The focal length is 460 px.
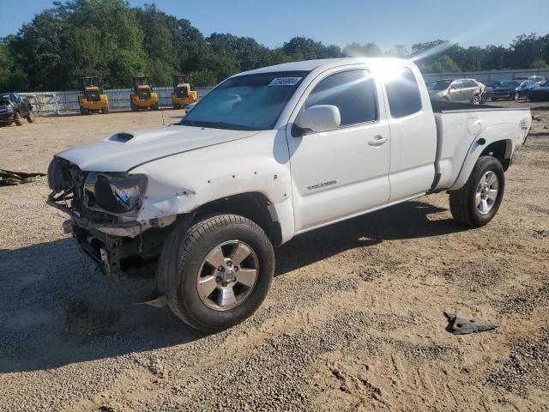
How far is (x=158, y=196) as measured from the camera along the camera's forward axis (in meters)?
2.99

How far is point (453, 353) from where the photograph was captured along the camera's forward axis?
309cm

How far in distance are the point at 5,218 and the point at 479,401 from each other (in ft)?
21.2

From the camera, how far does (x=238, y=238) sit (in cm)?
333

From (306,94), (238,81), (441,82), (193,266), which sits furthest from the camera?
(441,82)

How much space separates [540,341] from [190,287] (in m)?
2.45

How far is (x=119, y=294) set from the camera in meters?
4.12

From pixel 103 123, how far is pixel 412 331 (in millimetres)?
25468

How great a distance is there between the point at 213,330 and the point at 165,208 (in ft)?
3.33

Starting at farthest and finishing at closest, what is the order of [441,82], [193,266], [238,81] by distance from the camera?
[441,82] → [238,81] → [193,266]

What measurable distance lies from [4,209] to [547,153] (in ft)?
36.6

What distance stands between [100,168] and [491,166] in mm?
4406

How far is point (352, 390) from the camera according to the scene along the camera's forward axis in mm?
2752

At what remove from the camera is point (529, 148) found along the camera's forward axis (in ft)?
37.5

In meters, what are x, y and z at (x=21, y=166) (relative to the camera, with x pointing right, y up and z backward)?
(-6.20, 0.96, -11.27)

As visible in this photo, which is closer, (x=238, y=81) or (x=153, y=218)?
(x=153, y=218)

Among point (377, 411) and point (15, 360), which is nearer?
point (377, 411)

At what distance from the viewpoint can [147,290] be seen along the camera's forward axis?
418 centimetres

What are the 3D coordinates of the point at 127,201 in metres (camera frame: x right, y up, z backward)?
(-0.99, 0.03, -3.10)

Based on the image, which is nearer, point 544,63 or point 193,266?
point 193,266

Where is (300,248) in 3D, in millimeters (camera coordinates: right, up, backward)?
(291, -472, -5102)

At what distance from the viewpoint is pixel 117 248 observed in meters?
3.21

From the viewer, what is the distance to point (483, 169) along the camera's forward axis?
5.32 meters
